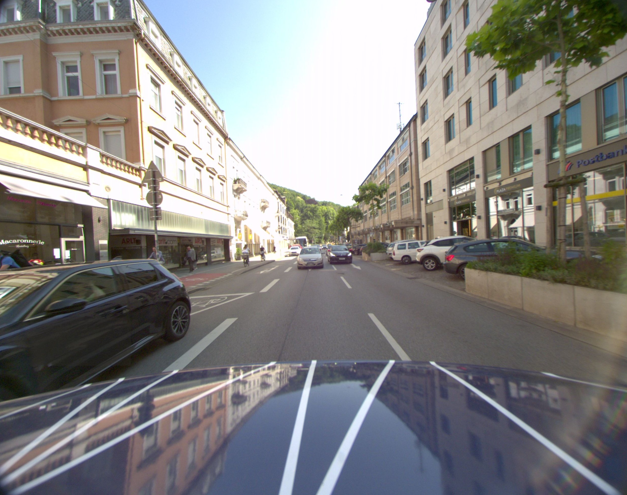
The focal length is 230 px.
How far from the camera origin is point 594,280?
3.72 m

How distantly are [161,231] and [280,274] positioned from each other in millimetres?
8219

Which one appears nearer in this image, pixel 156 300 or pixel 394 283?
pixel 156 300

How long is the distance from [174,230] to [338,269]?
11712mm

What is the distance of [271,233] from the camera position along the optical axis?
47.6m

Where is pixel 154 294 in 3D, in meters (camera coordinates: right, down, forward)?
(-2.56, 0.76, 3.74)

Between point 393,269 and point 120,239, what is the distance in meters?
16.2

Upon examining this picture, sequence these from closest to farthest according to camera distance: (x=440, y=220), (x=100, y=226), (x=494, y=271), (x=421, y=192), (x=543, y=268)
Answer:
(x=543, y=268)
(x=494, y=271)
(x=100, y=226)
(x=440, y=220)
(x=421, y=192)

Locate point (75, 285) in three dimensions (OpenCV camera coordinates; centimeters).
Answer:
(-284, 45, 278)

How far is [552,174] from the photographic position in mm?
12620

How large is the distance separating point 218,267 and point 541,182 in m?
23.2

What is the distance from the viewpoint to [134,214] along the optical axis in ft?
41.8

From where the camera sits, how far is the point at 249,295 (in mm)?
8271

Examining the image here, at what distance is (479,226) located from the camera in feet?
61.3

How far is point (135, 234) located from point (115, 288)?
10692mm

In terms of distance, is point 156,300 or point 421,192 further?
point 421,192

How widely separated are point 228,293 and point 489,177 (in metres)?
20.1

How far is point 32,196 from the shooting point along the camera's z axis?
7.89 meters

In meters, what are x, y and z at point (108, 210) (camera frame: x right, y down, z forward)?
(-9.87, -1.77, 11.15)

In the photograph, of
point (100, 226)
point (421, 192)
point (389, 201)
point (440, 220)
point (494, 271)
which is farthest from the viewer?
point (389, 201)

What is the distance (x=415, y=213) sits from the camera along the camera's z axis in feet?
98.2

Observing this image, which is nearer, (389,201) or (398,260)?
(398,260)

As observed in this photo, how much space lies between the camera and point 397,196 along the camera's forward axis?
36324 millimetres
